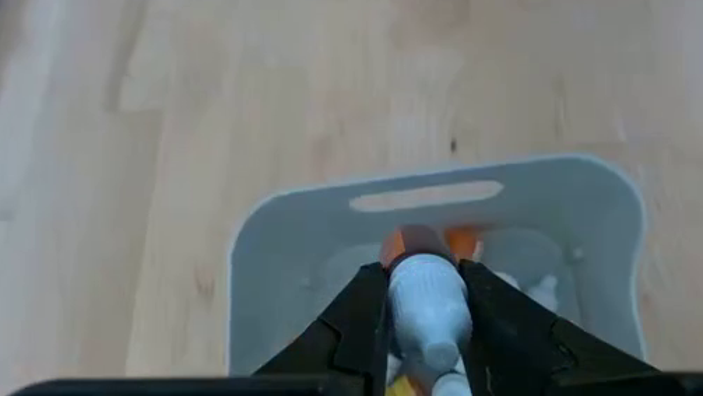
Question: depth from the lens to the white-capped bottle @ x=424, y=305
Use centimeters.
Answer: Approximately 8.0 cm.

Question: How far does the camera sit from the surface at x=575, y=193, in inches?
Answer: Approximately 6.6 in.

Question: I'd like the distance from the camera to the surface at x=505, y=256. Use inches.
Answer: Approximately 8.0 in.

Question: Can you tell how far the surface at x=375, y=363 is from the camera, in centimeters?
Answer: Approximately 6.5 cm.

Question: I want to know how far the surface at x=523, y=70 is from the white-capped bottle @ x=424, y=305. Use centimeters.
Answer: Approximately 18.9 cm.

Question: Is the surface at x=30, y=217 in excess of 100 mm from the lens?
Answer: Yes.

